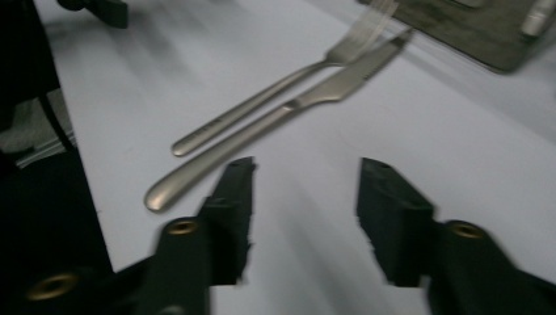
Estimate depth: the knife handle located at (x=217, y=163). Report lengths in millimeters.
179 millimeters
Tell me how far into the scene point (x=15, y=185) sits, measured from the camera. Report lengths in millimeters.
287 millimeters
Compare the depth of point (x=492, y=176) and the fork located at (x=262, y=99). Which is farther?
the fork located at (x=262, y=99)
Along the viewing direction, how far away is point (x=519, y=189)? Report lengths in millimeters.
144 millimeters
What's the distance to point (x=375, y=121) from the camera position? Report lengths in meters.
0.180 meters
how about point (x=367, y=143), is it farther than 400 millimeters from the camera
nope
